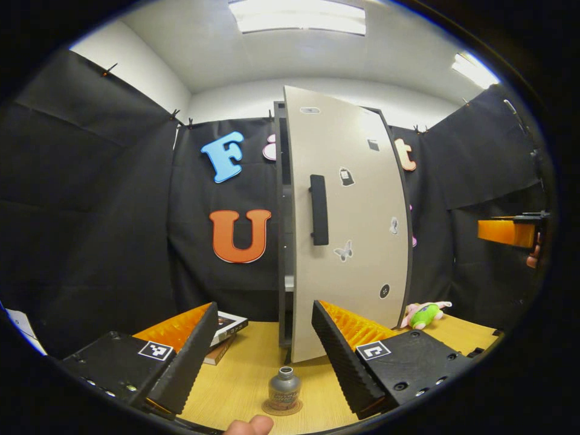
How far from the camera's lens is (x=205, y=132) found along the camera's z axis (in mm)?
1043

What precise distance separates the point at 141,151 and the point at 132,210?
34.8 cm

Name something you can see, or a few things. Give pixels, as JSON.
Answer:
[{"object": "small grey metal bottle", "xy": [284, 388]}, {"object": "round coaster", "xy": [297, 408]}]

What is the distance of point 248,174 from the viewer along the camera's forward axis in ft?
3.20

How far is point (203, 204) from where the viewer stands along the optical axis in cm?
91.6

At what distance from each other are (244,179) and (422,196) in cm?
105.5

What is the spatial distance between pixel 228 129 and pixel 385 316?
4.277 feet

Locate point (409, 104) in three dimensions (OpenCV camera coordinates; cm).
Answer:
(145.2, -147.3, 155.4)

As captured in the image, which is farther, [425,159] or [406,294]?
[425,159]

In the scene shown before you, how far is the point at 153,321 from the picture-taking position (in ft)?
1.97

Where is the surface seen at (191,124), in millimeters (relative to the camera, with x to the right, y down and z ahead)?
(-652, -729, 1055)

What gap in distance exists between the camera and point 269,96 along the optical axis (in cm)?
160.3

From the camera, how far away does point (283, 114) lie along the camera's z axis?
1.732 ft

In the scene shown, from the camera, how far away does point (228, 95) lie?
1.62m

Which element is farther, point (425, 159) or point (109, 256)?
point (425, 159)

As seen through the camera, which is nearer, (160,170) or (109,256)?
(109,256)

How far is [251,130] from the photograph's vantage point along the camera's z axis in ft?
3.51

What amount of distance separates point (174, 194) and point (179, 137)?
47.4cm
